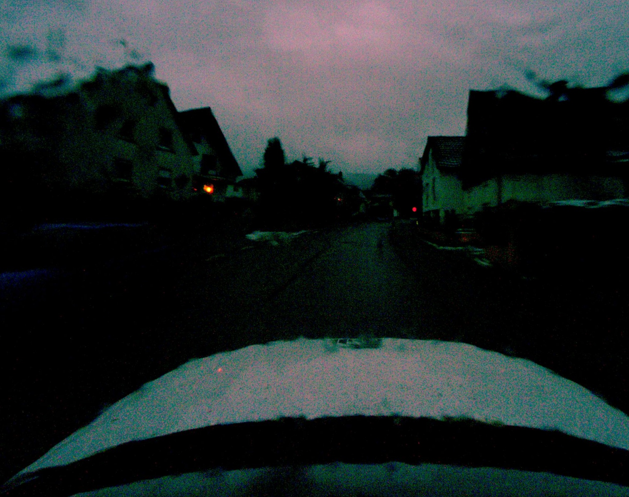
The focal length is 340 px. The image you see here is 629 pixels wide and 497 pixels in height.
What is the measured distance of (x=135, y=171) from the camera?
21.4m

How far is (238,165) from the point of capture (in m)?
41.1

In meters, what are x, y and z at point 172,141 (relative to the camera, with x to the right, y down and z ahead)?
(-9.52, -7.20, 23.64)

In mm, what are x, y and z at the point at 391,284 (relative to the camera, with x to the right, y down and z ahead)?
(1709, 770, 7448)

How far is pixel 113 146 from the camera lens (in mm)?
20007

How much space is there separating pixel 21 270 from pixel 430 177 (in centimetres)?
3128

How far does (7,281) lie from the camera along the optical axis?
380cm

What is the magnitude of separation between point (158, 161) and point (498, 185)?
20.6 meters

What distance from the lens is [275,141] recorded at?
3634cm

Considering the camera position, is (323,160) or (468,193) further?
(323,160)

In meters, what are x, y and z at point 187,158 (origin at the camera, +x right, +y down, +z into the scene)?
(-8.93, -6.36, 24.77)

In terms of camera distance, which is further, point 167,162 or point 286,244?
point 167,162

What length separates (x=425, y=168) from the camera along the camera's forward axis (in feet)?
109

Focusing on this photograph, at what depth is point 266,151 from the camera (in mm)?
38459

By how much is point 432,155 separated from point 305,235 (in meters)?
15.4

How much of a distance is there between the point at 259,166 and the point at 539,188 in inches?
1054

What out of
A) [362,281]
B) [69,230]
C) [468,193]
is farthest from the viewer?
[468,193]

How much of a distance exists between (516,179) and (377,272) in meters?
12.6

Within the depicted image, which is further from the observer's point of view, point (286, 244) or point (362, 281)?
point (286, 244)

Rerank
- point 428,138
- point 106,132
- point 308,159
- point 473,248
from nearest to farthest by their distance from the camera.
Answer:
point 473,248 < point 106,132 < point 428,138 < point 308,159

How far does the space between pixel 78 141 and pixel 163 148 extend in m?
5.28

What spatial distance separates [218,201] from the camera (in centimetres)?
4108

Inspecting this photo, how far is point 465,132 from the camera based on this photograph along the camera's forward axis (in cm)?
2166
